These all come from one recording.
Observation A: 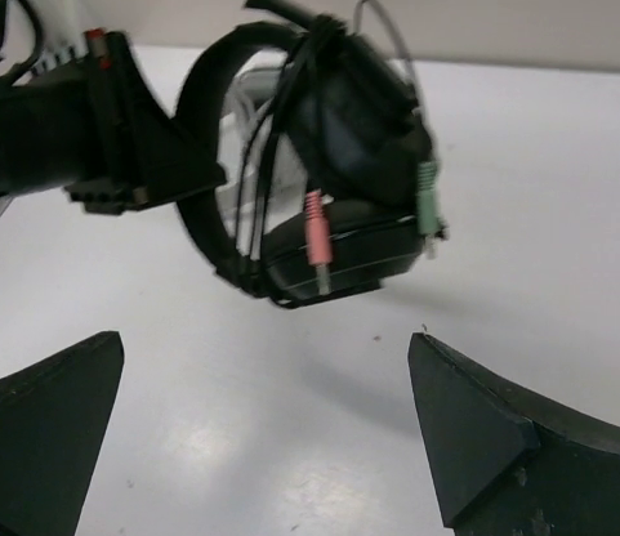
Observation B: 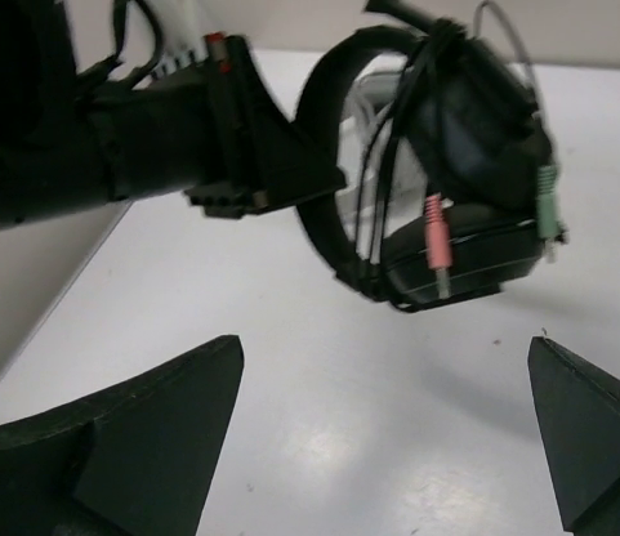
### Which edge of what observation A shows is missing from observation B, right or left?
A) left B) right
B

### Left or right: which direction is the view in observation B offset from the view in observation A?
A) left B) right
A

